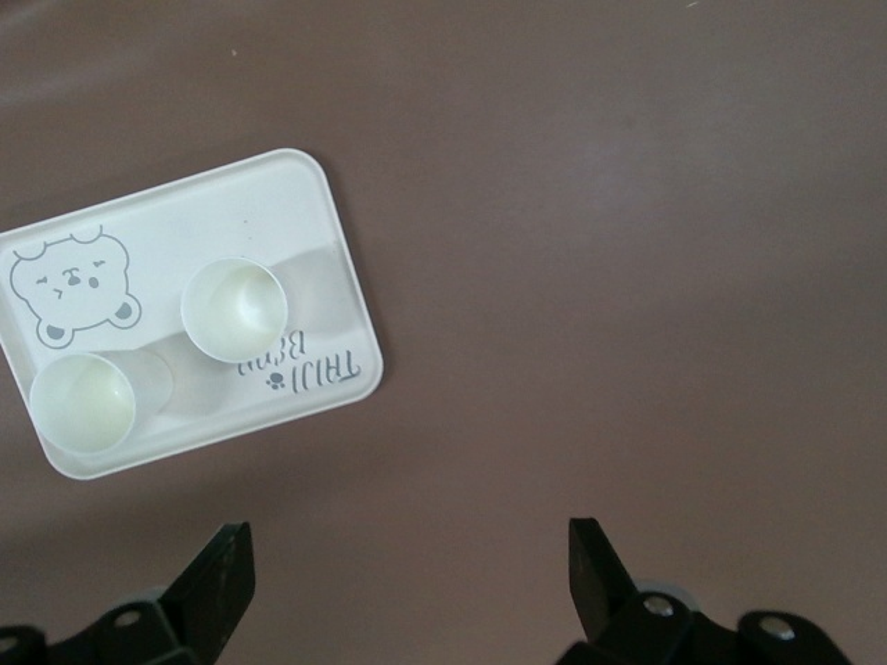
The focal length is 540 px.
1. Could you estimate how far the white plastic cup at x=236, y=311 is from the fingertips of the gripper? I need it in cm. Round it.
32 cm
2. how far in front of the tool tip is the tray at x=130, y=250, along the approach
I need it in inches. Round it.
12 in
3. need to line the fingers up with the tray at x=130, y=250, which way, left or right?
Left
